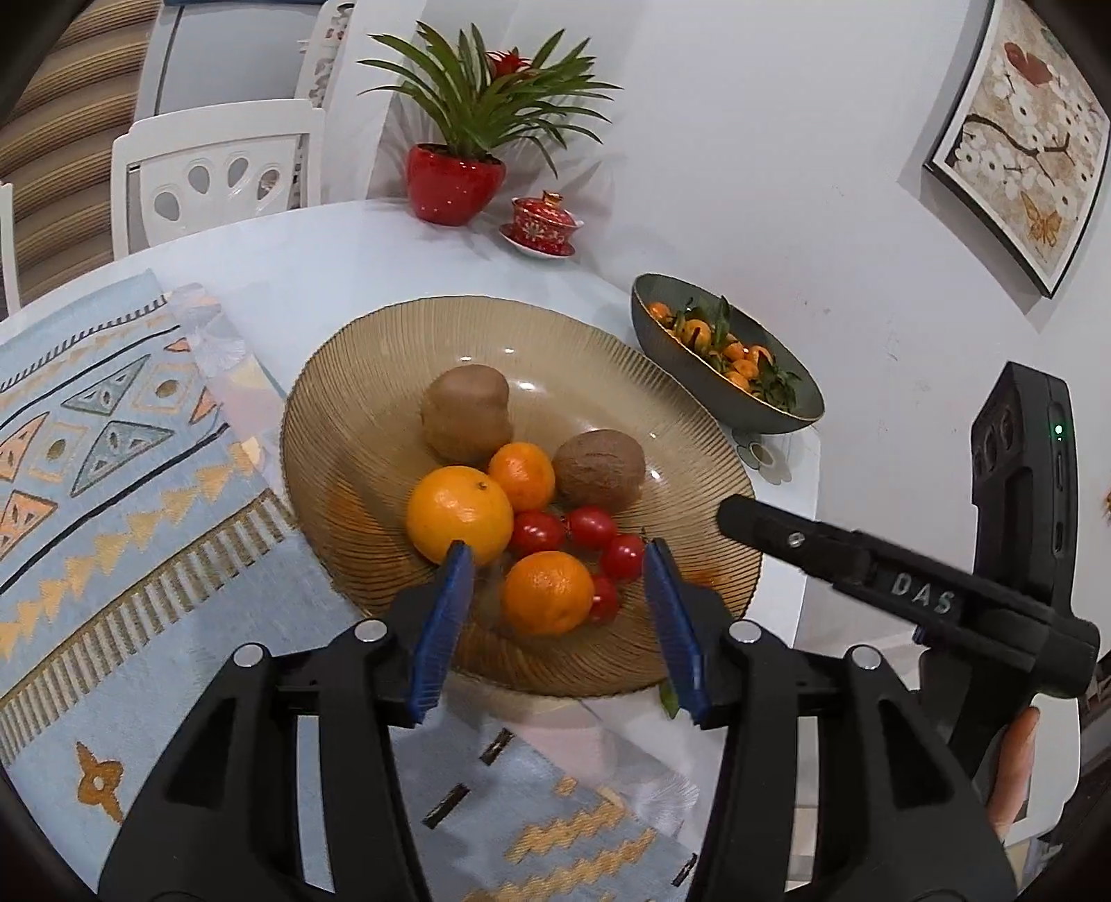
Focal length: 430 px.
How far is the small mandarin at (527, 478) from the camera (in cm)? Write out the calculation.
Real span ≈ 4.4 cm
Edges: (504, 445), (546, 506)
Span in pixels = √((546 - 504)² + (506 - 445)²) = 74 px
Depth = focal length · real span / span in pixels = 430 · 4.4 / 74 = 25.6 cm
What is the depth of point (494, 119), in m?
0.468
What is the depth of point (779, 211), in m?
0.457
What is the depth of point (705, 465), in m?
0.286
